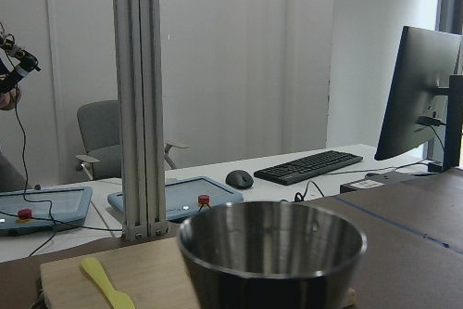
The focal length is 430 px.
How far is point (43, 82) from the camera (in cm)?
234.1
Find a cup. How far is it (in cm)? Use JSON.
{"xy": [269, 265], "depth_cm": 17.0}
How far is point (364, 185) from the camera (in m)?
1.08
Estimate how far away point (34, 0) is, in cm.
224.0
